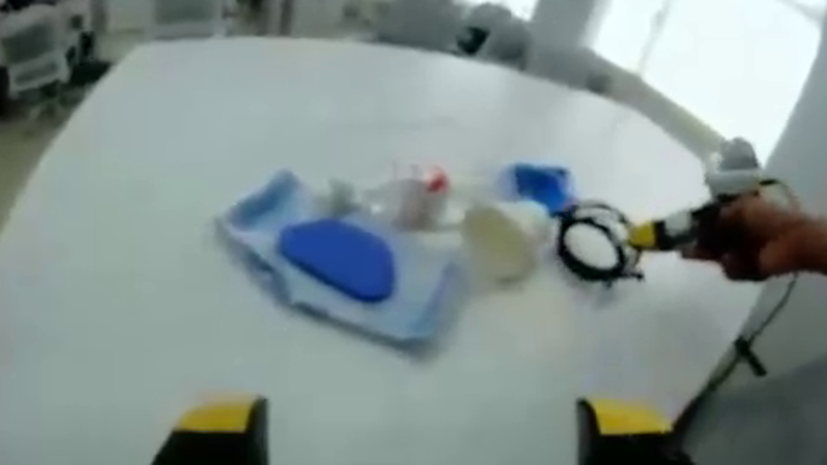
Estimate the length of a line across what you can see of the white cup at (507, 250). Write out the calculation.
Physical size ≈ 7.8 cm
Endpoints: (507, 202), (507, 281)
Size in the image = 281 - 202 = 79 px
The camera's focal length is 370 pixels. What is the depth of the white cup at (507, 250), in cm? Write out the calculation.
Depth = focal length × physical size / size in the image = 370 × 7.8 / 79 = 36.5 cm
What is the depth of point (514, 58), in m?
2.182
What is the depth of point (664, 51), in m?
1.831
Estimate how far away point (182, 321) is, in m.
0.227
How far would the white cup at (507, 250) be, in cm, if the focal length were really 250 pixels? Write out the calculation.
Depth = focal length × physical size / size in the image = 250 × 7.8 / 79 = 24.7 cm
